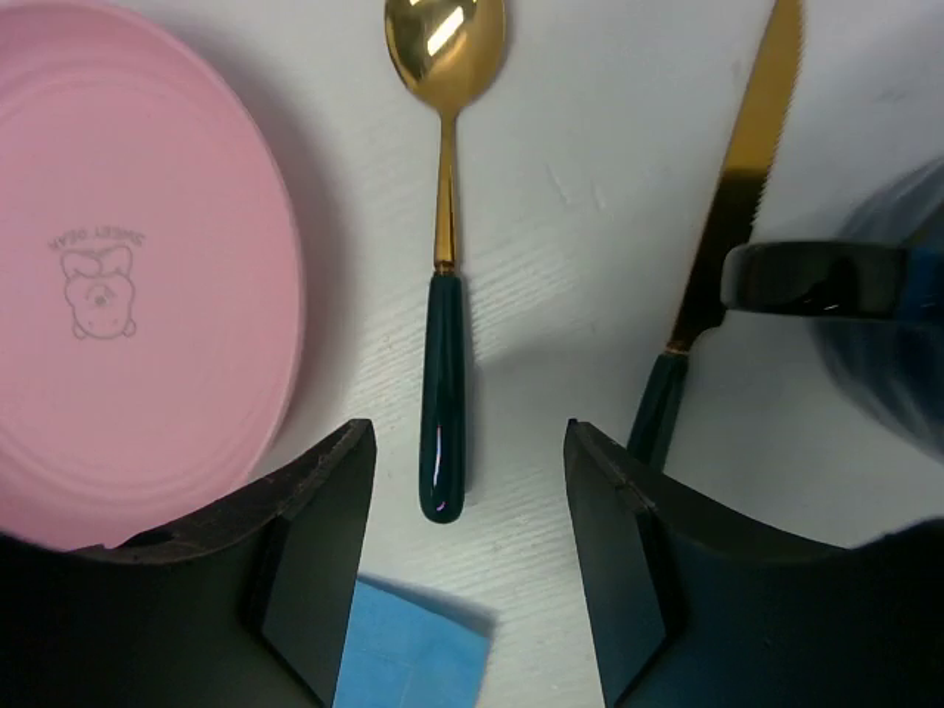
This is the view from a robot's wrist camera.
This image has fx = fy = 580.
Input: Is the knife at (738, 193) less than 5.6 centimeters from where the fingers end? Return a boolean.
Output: False
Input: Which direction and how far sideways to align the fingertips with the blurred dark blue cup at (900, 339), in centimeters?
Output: Right by 9.3 centimeters.
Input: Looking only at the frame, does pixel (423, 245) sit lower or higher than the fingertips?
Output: Higher.
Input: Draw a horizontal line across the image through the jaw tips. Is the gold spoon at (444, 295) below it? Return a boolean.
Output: False.
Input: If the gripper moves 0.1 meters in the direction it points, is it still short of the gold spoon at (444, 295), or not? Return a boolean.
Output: False
